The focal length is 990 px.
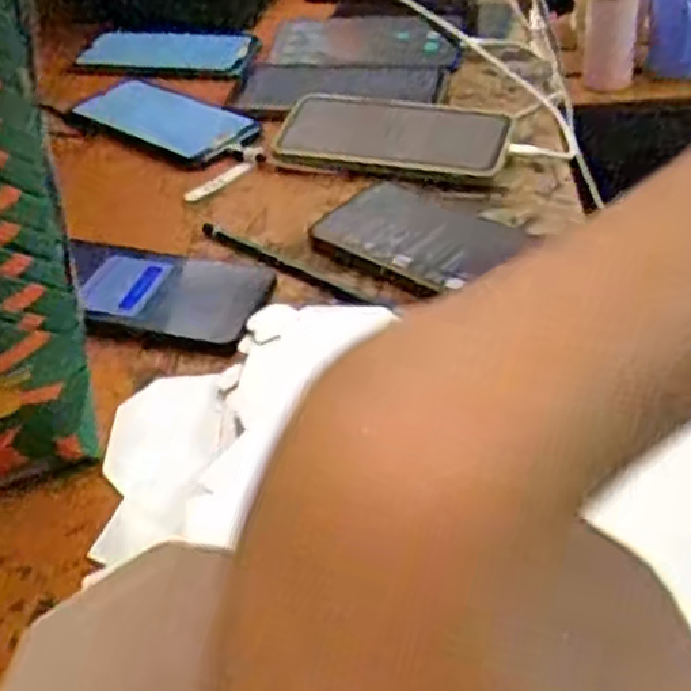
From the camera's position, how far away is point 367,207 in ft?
2.04

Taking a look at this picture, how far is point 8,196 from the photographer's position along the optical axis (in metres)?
0.36

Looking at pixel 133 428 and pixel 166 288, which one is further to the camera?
pixel 166 288

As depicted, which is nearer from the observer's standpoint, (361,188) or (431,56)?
(361,188)

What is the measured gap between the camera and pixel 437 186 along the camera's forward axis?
2.130ft

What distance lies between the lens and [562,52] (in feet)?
5.29

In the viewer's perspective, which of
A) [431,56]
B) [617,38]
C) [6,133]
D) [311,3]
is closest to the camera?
[6,133]

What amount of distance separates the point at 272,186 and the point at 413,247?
14.4cm

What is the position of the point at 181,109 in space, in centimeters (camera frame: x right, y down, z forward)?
(-13.0, -18.7, 76.6)

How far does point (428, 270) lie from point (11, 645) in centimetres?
30.1

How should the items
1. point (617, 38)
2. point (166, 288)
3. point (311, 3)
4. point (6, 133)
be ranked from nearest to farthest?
point (6, 133)
point (166, 288)
point (311, 3)
point (617, 38)

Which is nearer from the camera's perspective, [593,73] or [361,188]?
[361,188]

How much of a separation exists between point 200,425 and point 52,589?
11.1 centimetres

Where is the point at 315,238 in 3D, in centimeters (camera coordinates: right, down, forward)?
(-1.9, -6.7, 61.3)

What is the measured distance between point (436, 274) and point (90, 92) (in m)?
0.40

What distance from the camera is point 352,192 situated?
0.66 metres

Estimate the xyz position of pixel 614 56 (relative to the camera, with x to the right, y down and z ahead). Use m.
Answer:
(0.430, -0.465, 1.599)

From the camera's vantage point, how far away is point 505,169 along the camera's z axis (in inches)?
26.29

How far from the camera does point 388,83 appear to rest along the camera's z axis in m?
0.80

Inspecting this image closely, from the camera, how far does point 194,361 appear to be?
53.4 cm

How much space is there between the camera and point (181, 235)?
0.64 metres

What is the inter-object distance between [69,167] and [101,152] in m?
0.03

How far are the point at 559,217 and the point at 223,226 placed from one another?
0.22 m
